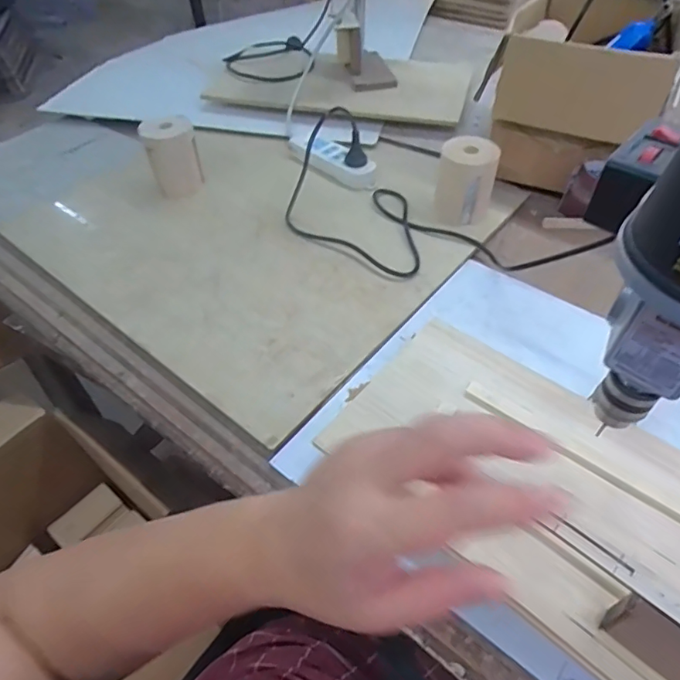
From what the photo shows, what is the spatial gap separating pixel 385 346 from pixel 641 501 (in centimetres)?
29.1

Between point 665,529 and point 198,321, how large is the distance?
518 mm

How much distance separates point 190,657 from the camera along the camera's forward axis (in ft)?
1.729

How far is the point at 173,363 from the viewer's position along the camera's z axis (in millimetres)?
578

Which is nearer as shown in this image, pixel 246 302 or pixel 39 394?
pixel 246 302

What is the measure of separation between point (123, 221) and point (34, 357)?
33.30 inches

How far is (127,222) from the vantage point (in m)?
0.732

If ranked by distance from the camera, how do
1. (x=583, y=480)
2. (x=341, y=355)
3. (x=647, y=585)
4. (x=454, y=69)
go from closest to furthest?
(x=647, y=585) < (x=583, y=480) < (x=341, y=355) < (x=454, y=69)

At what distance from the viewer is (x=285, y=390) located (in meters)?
0.545

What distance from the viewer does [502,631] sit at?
0.390 meters

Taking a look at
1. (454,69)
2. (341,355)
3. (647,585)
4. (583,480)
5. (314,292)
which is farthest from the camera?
(454,69)

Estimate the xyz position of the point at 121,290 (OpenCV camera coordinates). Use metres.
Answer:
(-0.294, -0.067, 0.666)

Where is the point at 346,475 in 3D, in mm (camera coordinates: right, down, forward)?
(3, 55, 202)

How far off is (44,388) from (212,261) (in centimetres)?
105.2

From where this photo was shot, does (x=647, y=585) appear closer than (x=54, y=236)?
Yes

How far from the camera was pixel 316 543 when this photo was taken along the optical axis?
0.200 m

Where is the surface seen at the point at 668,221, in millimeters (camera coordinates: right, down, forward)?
(147, -53, 221)

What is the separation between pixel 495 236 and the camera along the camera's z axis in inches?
28.20

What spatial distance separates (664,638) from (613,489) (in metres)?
0.139

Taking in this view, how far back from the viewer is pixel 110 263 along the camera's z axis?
2.269 ft

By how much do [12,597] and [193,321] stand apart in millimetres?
376

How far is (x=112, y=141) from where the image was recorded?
98.5cm

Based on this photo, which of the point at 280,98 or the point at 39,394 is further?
the point at 39,394
